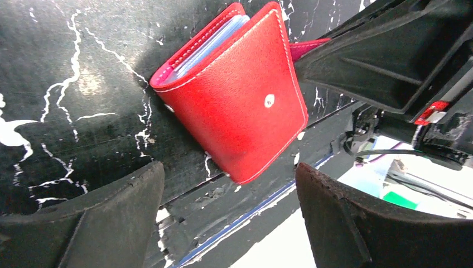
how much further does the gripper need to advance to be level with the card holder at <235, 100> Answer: 1.8cm.
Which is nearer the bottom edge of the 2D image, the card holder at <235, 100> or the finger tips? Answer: The finger tips.
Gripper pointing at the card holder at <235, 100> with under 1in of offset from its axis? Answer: no
